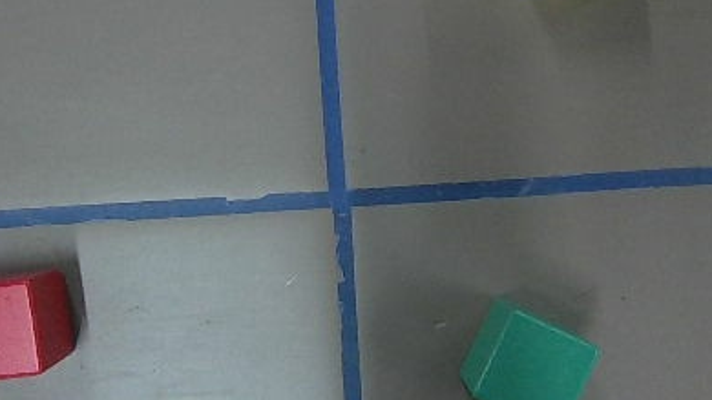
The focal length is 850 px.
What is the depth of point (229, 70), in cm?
47.0
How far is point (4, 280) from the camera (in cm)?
47.8
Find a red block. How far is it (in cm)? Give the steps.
Position in the image: (8, 327)
Opposite edges: (1, 278), (13, 378)
Size in the image = sqrt((13 - 1)^2 + (378 - 278)^2) = 101 px
Real size ≈ 5.1 cm
Distance = focal length * real size / size in the image = 850 * 5.1 / 101 = 42.9 cm
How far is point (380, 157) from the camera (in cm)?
47.2
